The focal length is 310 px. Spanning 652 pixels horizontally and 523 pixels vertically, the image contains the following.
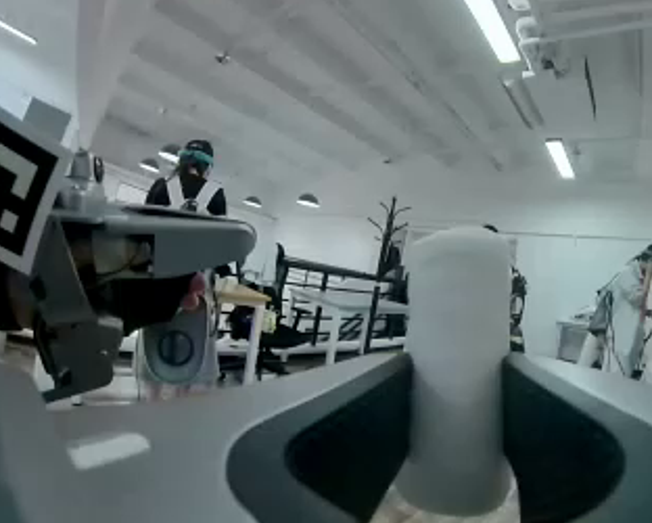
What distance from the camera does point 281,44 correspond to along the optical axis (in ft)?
10.683

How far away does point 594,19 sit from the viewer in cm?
101.7

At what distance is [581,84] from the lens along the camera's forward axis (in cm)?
157.0

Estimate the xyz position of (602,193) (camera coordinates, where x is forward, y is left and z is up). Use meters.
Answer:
(3.250, -3.913, 0.864)

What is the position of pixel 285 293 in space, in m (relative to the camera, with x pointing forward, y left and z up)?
(3.671, 0.445, -0.352)

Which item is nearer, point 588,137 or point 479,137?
point 588,137

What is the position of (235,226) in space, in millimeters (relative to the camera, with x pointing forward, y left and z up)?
(229, 63, 22)

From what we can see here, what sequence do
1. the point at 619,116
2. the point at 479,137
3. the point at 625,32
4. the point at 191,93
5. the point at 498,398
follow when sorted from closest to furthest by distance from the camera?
1. the point at 498,398
2. the point at 625,32
3. the point at 619,116
4. the point at 479,137
5. the point at 191,93

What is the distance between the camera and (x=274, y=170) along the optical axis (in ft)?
21.971

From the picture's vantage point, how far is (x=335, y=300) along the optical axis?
2887mm

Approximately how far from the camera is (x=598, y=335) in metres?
1.676

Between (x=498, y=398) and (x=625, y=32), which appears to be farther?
(x=625, y=32)

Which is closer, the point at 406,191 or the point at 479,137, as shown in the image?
the point at 479,137

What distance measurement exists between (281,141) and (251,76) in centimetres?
185.6

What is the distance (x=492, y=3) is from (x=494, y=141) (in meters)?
3.013

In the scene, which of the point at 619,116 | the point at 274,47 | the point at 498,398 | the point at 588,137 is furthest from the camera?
the point at 274,47

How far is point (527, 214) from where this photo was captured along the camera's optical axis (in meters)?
4.168

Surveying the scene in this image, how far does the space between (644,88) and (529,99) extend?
111.9cm

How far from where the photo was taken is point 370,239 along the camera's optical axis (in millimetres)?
5457

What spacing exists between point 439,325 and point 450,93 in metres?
3.924

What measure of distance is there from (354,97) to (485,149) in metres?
2.127

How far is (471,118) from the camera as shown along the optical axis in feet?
11.653

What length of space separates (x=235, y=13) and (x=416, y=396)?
401.0 cm
